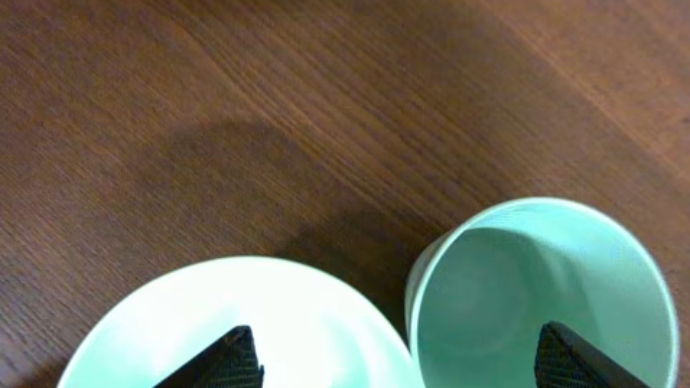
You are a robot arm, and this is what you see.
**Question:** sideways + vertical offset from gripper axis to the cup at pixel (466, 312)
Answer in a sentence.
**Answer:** Go 29 mm to the right and 72 mm down.

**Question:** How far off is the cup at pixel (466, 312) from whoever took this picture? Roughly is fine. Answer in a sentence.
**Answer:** I'd say 210 mm.

